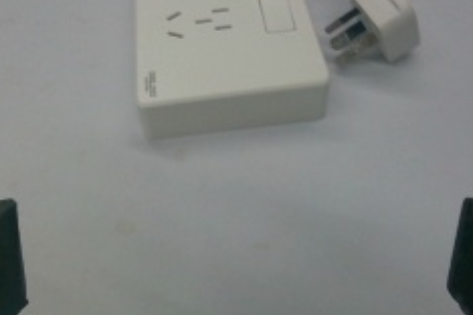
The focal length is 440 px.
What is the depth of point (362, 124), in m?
0.202
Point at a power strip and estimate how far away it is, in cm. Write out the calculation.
Location: (231, 61)
Endpoints: (139, 40), (316, 36)
Size in pixels = sqrt((316 - 139)^2 + (40 - 36)^2) = 177 px
Actual size: about 8.4 cm
Distance = focal length * actual size / size in pixels = 440 * 8.4 / 177 = 20.9 cm
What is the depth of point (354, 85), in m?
0.214
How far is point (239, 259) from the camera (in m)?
0.176
